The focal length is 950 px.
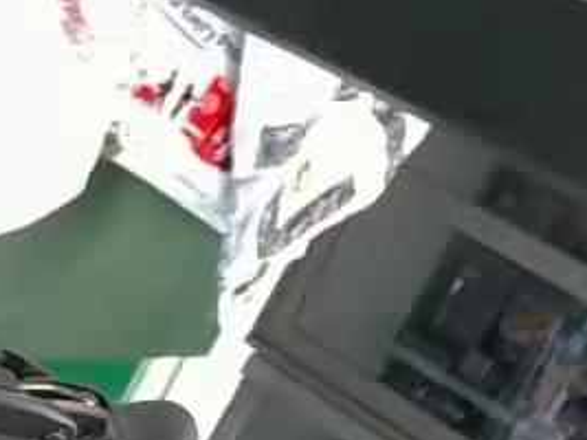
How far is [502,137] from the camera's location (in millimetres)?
278

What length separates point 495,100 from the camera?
28.0 cm

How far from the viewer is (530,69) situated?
277mm

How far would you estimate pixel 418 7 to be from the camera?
291 millimetres

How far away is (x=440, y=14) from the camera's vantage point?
0.946ft

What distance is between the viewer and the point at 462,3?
287 millimetres

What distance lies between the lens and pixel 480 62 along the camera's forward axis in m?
0.282

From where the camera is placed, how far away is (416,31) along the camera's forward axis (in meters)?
0.290

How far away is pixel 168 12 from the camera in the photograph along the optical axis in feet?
1.340
